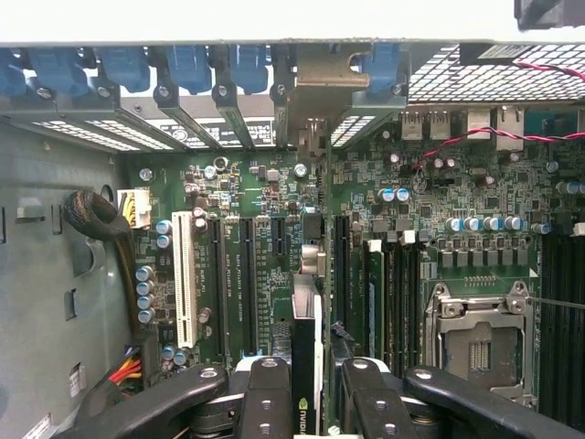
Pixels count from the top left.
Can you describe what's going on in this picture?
A gripper with dark, jointed fingers reaches into an open computer case, with a thin dark card standing upright between its fingers. Behind it is a green circuit board full of slots, capacitors and connectors. A row of blue plastic clips runs along the top, and bundled cables lie at the left.
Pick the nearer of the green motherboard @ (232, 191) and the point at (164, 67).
The point at (164, 67)
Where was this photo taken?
It was taken looking into the inside of an open metal computer case.
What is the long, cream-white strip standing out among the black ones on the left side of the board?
An expansion slot
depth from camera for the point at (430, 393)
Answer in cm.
9.2 cm
